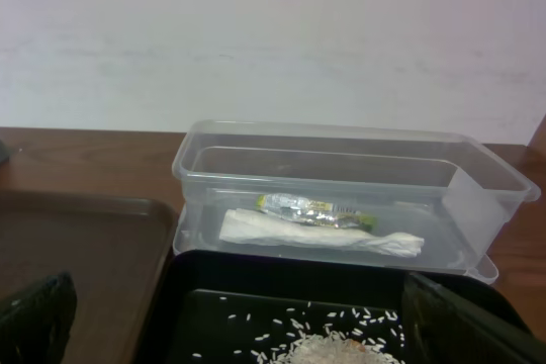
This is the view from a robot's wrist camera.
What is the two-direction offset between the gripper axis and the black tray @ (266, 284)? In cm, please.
2.9 centimeters right and 13.6 centimeters down.

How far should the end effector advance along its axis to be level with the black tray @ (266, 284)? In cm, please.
Approx. 15.8 centimeters.

